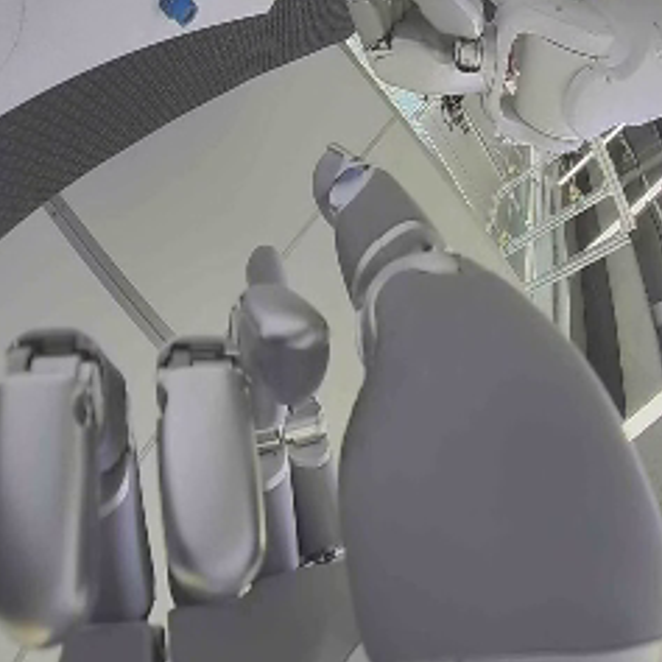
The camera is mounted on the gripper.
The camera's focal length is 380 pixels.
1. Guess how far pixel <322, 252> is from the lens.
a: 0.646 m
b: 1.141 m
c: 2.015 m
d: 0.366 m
b: 1.141 m
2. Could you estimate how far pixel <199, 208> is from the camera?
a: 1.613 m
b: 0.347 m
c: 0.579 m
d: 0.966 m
d: 0.966 m
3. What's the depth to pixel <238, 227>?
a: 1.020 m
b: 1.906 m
a: 1.020 m
